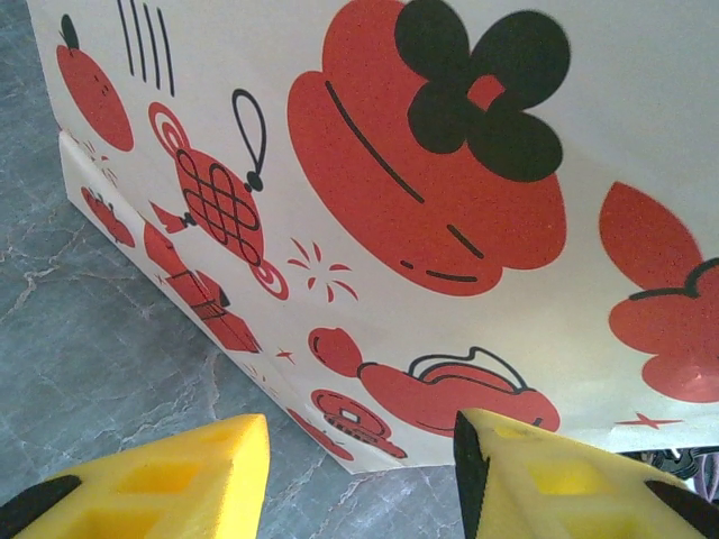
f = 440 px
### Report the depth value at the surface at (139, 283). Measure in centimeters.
approximately 23.1 centimeters

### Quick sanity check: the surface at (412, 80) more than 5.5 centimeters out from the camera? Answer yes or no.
yes

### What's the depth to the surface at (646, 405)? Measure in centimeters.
approximately 9.9 centimeters

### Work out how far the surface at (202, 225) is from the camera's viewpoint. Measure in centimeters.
approximately 15.4 centimeters

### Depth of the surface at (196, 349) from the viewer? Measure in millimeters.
approximately 231 millimeters

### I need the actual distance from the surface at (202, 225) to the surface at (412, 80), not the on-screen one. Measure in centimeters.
approximately 10.0 centimeters

